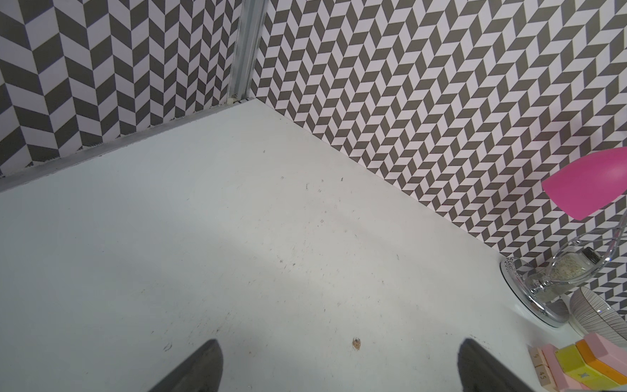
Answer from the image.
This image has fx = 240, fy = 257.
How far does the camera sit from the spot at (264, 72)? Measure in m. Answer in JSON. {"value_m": 0.56}
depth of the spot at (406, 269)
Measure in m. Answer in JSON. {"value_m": 0.35}
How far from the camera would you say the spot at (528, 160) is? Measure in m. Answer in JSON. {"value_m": 0.47}
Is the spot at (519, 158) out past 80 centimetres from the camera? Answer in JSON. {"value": false}
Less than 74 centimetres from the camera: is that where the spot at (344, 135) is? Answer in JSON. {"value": true}
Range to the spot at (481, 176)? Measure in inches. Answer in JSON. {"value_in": 20}
